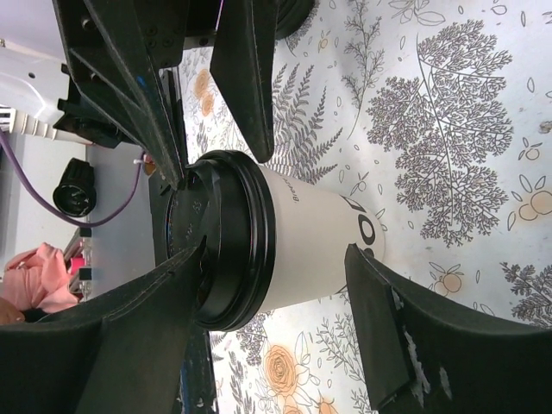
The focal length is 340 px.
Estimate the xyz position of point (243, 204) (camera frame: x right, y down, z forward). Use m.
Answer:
(-0.014, -0.003, 0.146)

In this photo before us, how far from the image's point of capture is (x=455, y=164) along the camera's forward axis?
0.633 ft

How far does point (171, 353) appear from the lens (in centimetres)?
10.6

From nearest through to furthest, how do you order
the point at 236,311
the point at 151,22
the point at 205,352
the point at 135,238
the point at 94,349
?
1. the point at 94,349
2. the point at 236,311
3. the point at 151,22
4. the point at 205,352
5. the point at 135,238

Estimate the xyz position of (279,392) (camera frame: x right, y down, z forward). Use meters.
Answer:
(0.002, 0.153, 0.282)

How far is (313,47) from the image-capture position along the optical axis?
0.958 feet

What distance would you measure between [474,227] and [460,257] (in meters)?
0.018

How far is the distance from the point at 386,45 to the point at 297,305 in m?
0.207

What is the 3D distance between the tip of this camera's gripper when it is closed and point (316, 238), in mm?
27

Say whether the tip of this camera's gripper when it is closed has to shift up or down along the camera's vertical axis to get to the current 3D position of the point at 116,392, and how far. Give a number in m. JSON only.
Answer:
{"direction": "down", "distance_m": 0.019}

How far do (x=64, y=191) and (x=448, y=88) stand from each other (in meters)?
0.844

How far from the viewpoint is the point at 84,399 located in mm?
63

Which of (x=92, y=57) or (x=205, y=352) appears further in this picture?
(x=205, y=352)

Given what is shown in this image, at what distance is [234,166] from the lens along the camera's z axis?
6.13 inches

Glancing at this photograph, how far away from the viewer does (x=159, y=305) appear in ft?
0.316

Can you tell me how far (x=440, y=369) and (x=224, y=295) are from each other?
0.309 ft

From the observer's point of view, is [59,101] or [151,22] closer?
[151,22]

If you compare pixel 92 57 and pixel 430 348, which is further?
pixel 92 57

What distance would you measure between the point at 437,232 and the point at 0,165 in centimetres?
254.5

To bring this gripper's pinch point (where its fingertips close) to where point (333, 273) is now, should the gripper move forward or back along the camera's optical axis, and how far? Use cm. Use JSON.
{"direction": "forward", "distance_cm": 3.3}

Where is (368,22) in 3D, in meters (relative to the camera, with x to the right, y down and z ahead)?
(0.069, -0.140, 0.250)

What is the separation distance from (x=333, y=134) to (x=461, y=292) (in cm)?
14.3

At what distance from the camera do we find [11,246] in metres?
2.027

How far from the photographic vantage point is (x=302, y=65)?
0.300m

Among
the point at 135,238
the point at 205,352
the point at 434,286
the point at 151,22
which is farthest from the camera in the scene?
the point at 135,238

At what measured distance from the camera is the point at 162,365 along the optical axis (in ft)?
0.326

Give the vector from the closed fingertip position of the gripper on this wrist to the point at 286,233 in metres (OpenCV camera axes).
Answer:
(0.006, -0.009, 0.001)
